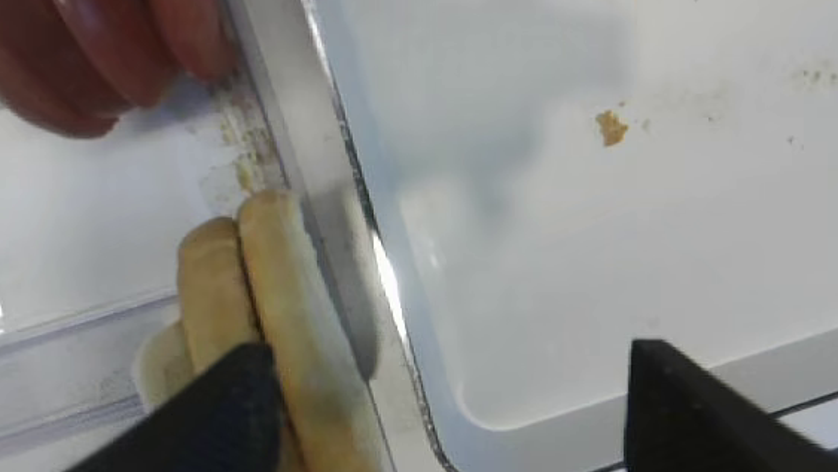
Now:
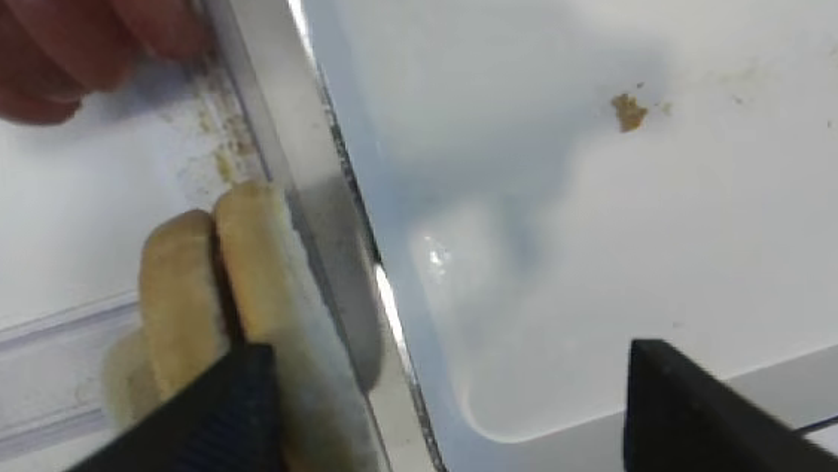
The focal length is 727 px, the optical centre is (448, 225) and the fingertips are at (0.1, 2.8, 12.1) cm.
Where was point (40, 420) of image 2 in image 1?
[68, 410]
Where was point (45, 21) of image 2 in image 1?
[102, 48]
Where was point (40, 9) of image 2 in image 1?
[98, 36]
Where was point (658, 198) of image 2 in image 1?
[636, 205]
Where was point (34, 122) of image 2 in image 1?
[80, 136]
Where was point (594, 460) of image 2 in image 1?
[582, 445]
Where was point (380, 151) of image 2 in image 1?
[384, 151]
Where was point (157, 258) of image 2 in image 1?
[193, 260]
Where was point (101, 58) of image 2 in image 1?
[148, 80]
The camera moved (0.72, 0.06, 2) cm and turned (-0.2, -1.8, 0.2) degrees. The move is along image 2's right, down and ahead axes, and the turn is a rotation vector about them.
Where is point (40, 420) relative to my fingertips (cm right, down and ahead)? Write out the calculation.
Same point in image 1: (68, 410)
Lens distortion: small
Without the rotation = (68, 410) rotated by (0.2, 1.8, -0.2) degrees = (98, 406)
Disparity in x = 98 - 40 = 58 px
Pixels from centre = 98 - 448 = -350 px
Depth = (focal length * move right - pixels from centre * move ahead) / disparity = (727 * 0.72 - (-350) * 2) / 58 = (523.44 - (-700)) / 58 = 1223.44 / 58 = 21.1 cm
Right of the camera: about -11.7 cm
Down from the camera: about 5.6 cm
From the fingertips = (right, down, depth) - fingertips = (-11.7, 5.6, 21.1) - (0.1, 2.8, 12.1) = (-11.8, 2.8, 9.0) cm
Between the fingers? no
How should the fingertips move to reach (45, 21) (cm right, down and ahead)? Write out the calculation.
Same point in image 1: (102, 48)
Lens distortion: small
Without the rotation = (102, 48) rotated by (0.2, 1.8, -0.2) degrees = (129, 49)
Disparity in x = 129 - 45 = 84 px
Pixels from centre = 129 - 448 = -319 px
Depth = (focal length * move right - pixels from centre * move ahead) / disparity = (727 * 0.72 - (-319) * 2) / 84 = (523.44 - (-638)) / 84 = 1161.44 / 84 = 13.8 cm
Right of the camera = (x - centre x) * depth / focal length = (45 - 448) * 13.8 / 727 = -7.6 cm
Down from the camera = (y - centre y) * depth / focal length = (21 - 225) * 13.8 / 727 = -3.9 cm
From the fingertips = (right, down, depth) - fingertips = (-7.6, -3.9, 13.8) - (0.1, 2.8, 12.1) = (-7.7, -6.7, 1.7) cm
Between the fingers? no
